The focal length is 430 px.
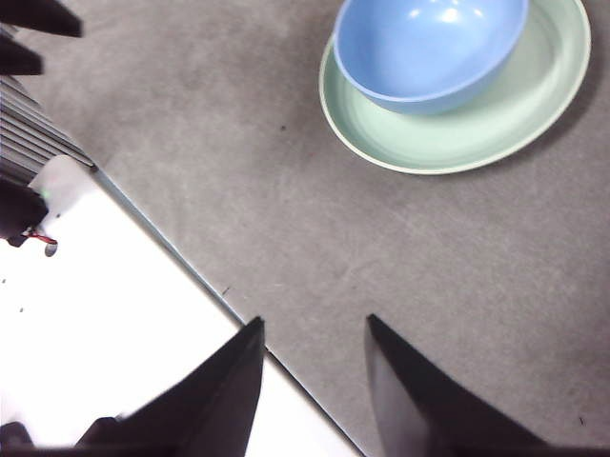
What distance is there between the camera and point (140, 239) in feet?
1.350

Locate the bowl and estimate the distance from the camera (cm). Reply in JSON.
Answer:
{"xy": [429, 47], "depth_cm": 35.7}

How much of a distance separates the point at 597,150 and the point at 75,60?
0.568 m

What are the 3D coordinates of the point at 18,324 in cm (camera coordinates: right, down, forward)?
(-29.6, 9.8, 43.3)

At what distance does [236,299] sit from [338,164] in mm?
142

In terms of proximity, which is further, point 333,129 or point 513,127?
point 333,129

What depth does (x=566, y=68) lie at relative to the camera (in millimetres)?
306

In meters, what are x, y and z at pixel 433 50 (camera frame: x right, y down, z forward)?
(0.099, -0.145, 0.355)

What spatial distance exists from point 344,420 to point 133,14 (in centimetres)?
51.2

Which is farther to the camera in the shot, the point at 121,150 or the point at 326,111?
the point at 121,150

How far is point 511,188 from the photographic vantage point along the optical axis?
30.6 cm

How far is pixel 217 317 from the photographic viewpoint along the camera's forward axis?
0.357 m

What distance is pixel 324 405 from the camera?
305 millimetres

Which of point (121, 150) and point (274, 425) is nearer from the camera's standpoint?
point (274, 425)

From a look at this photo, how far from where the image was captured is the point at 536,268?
0.284 meters

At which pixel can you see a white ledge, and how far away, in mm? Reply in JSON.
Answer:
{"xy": [115, 314], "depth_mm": 393}

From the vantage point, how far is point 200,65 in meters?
0.457

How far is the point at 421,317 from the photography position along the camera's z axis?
0.986 feet

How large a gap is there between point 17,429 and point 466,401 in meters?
0.456
